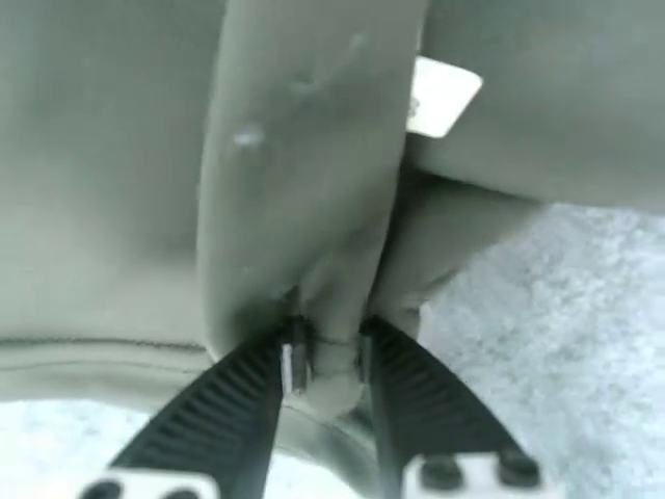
**what depth is the surface at [597, 333] at
I need it in centimetres.**
14.4 cm.

**Estimate the distance between the camera and the surface at [628, 153]. I need it in centimetres.**
Close to 10.6 cm.

**From the camera, how far is the surface at [231, 391]? I need it in centimetres.**
About 11.1 cm.

**What's the distance from my viewpoint to the surface at [649, 371]? I need it in centimetres.**
Depth: 15.0 cm.

**depth from camera for the surface at [340, 335]
I need it in centimetres.**
Estimated at 13.7 cm.

**What's the z-distance of the surface at [223, 418] from the camera? I need it in centimetres.**
10.3 cm, roughly.

